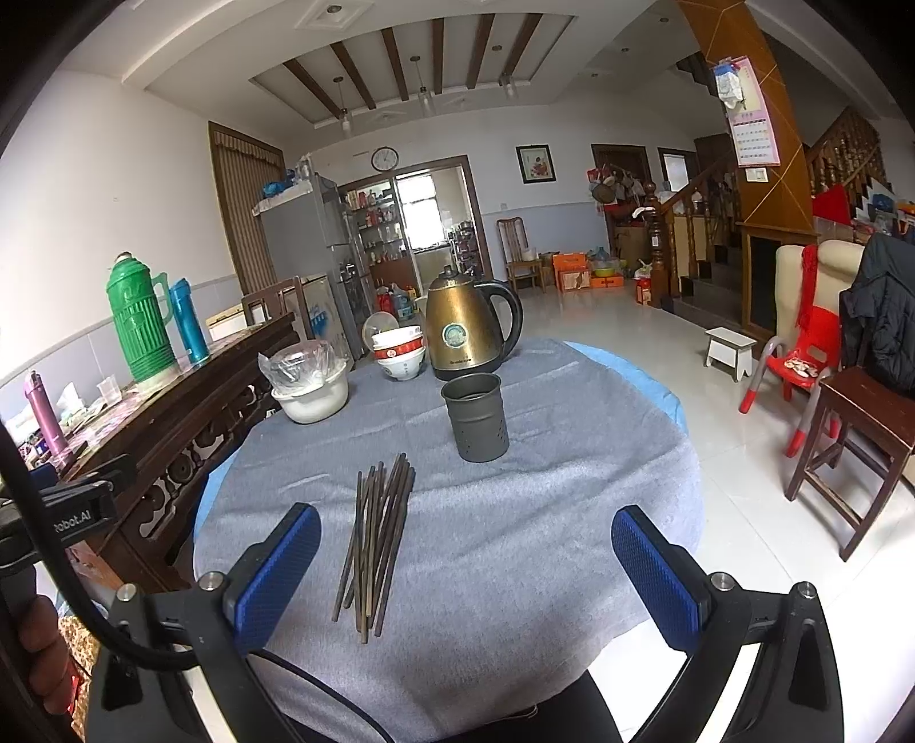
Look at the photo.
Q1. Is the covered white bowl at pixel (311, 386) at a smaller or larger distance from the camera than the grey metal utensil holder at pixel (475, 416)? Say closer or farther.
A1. Farther.

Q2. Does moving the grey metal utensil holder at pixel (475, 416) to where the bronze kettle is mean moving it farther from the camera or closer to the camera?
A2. Farther.

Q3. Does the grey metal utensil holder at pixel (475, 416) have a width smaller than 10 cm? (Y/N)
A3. Y.

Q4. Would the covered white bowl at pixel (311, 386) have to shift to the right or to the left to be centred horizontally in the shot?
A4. Right.

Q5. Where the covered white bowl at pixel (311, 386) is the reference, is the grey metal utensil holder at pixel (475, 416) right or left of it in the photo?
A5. Right.

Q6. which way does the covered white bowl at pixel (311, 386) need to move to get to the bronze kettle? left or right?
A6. Right.

